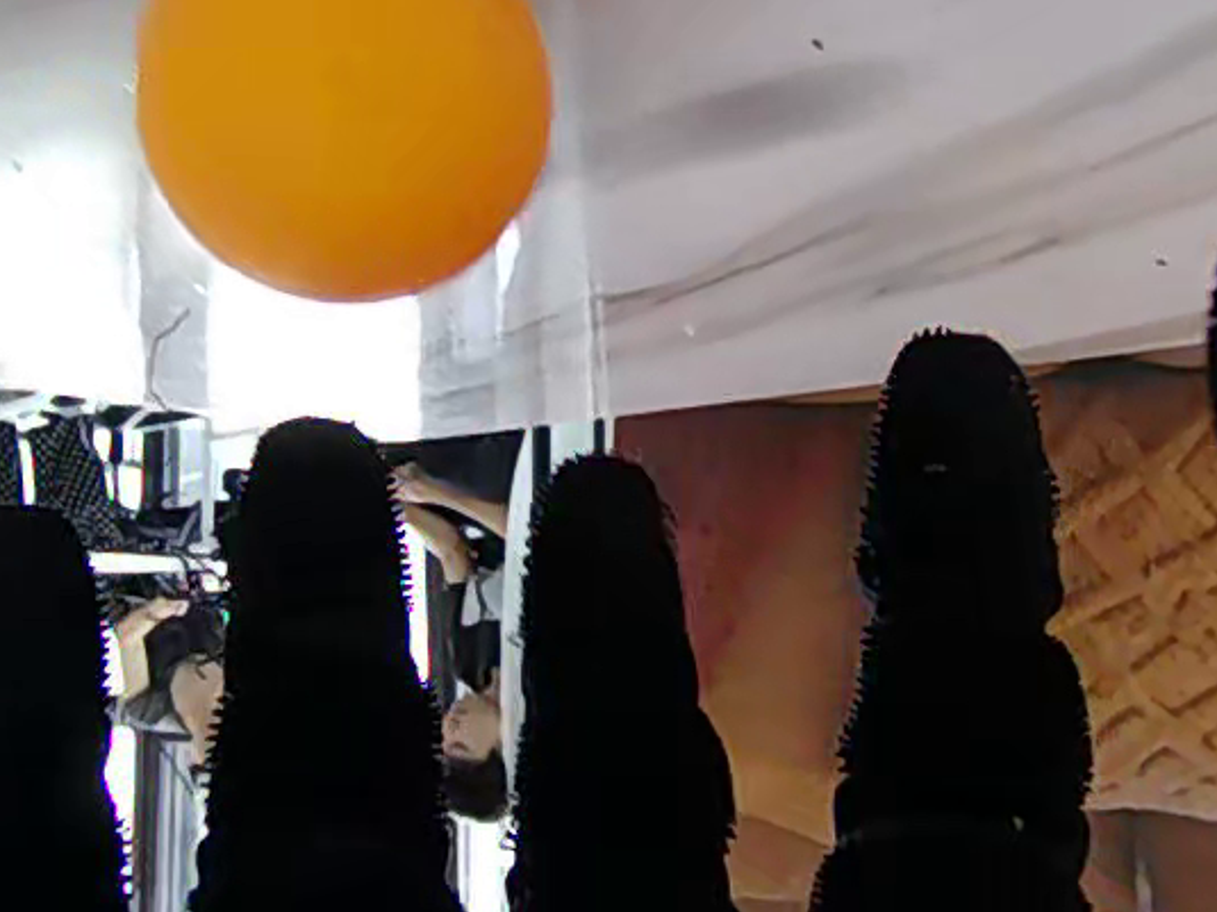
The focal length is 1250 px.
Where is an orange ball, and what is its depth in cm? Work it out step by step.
Location: (346, 96)
Opposite edges: (139, 92), (549, 92)
Size in the image = 549 - 139 = 410 px
Actual size ~ 3.7 cm
Distance from the camera = focal length * actual size / size in the image = 1250 * 3.7 / 410 = 11.3 cm
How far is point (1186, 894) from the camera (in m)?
0.468
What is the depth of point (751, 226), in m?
0.230
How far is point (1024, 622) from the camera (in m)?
0.115
